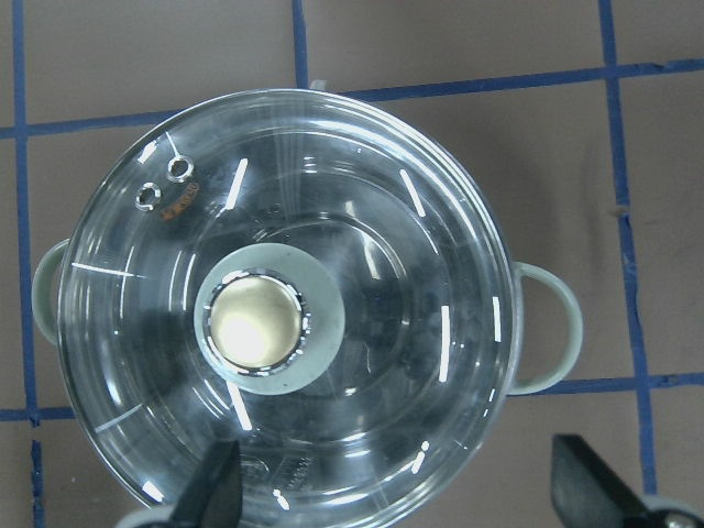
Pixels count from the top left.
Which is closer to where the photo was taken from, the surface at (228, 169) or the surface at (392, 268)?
The surface at (228, 169)
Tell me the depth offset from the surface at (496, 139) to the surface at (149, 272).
Approx. -0.090 m
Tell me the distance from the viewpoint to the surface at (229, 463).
Approx. 0.134 m
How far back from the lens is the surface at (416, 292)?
Approx. 0.344 m
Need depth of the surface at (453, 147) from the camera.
Approx. 0.398 m
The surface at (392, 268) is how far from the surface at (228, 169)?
Approx. 0.127 m
